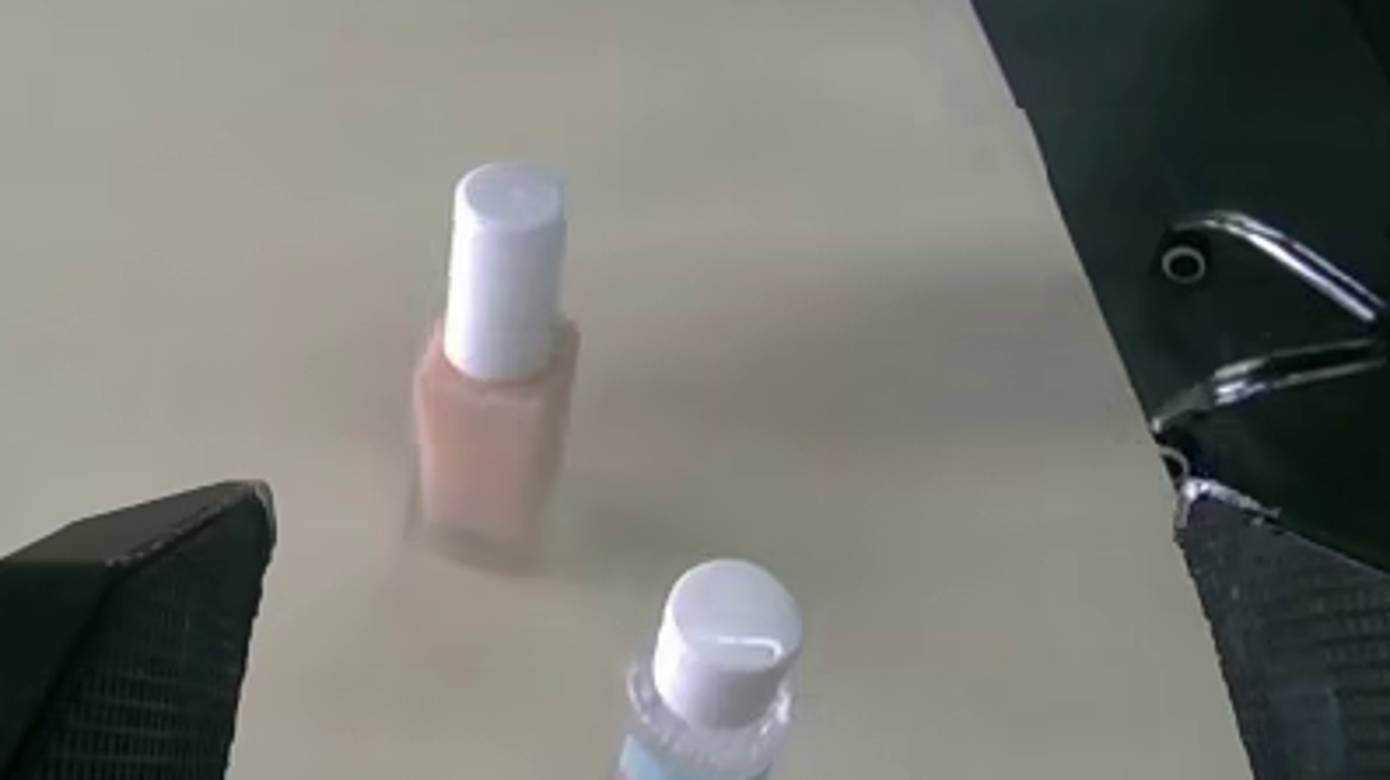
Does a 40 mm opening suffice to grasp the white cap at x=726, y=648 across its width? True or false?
true

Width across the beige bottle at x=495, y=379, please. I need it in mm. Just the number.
33

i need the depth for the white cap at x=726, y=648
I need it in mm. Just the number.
225

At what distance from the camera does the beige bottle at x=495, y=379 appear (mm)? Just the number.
303

